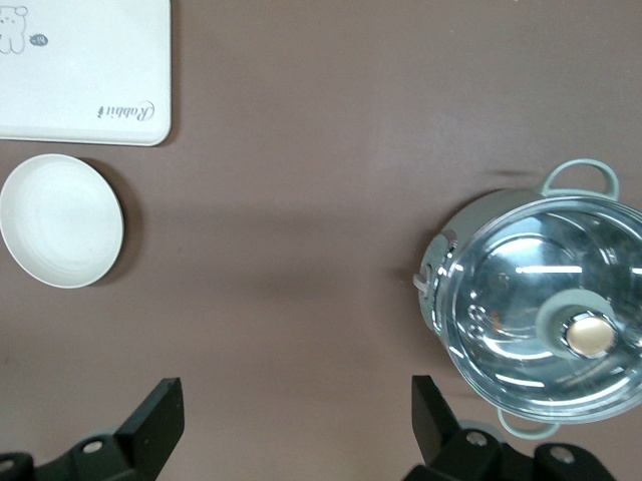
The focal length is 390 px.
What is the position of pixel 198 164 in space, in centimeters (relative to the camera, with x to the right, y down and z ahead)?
(-17.7, -10.9, 54.7)

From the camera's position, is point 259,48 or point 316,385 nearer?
point 259,48

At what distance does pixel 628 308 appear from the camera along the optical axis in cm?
42.9

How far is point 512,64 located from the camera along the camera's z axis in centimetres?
47.8

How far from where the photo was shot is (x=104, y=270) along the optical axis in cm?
56.4

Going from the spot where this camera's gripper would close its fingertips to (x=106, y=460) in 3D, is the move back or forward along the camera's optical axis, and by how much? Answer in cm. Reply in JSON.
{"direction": "back", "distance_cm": 6.6}

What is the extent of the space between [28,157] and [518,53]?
2.299 feet

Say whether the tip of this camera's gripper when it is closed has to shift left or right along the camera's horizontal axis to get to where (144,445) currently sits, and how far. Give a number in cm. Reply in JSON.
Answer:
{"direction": "left", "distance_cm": 4.4}

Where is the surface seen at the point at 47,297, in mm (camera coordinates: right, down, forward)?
(-439, 88, 612)

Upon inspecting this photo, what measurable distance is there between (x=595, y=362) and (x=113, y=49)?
0.734 metres

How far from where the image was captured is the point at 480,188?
1.659 ft

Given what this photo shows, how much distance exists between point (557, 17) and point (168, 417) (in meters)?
0.576

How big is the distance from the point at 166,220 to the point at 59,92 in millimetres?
238

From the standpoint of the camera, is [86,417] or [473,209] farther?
[86,417]

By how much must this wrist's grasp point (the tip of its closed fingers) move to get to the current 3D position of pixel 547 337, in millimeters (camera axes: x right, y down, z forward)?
(222, 30, 200)

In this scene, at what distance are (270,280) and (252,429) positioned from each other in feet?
0.800

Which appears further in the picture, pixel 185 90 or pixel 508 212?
pixel 185 90

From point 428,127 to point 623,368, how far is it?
1.154 feet

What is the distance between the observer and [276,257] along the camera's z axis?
55.4 cm

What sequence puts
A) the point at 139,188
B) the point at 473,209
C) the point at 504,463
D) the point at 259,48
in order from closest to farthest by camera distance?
1. the point at 504,463
2. the point at 473,209
3. the point at 259,48
4. the point at 139,188

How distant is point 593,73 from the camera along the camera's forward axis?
0.468 meters

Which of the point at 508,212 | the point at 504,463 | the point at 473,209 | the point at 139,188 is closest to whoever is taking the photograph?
the point at 504,463

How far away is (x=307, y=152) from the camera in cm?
52.6

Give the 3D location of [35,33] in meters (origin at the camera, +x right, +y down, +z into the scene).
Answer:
(-0.406, -0.295, 0.544)

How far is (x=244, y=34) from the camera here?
0.512 m

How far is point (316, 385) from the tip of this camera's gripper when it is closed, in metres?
0.442

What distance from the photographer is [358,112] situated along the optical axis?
0.509 meters
